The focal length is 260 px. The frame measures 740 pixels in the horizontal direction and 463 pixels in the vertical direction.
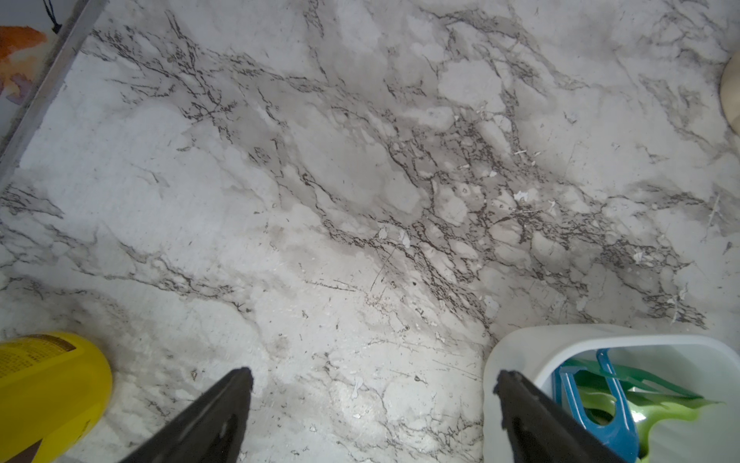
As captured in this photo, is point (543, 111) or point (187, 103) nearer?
point (187, 103)

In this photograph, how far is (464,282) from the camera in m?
0.210

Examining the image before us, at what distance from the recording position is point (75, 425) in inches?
5.97

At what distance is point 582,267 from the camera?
8.73 inches

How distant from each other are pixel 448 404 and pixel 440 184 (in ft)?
0.544

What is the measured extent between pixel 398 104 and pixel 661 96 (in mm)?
243

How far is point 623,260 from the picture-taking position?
0.226 meters

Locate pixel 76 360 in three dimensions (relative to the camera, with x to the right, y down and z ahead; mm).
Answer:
(-179, 74, 159)

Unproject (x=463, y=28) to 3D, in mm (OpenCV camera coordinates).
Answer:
(77, -157, 216)

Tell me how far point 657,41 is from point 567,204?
166mm

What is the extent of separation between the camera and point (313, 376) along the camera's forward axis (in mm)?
196

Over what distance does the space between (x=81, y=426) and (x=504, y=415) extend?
23.7 cm

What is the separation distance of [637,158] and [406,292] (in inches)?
9.32

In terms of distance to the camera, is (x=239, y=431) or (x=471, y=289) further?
(x=471, y=289)

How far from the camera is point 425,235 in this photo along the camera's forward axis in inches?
8.19

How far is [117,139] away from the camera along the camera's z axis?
18.7 centimetres

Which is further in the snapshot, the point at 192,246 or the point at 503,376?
the point at 192,246

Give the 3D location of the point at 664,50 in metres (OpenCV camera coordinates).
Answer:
(0.267, -0.154, 0.235)

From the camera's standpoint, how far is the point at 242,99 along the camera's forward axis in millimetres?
197

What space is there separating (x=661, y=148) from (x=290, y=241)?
33.5 centimetres

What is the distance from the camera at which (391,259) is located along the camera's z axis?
0.671 ft

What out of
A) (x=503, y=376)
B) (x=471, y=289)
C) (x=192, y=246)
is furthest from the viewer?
(x=471, y=289)

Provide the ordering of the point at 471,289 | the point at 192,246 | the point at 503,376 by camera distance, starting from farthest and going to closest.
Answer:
the point at 471,289 > the point at 192,246 > the point at 503,376
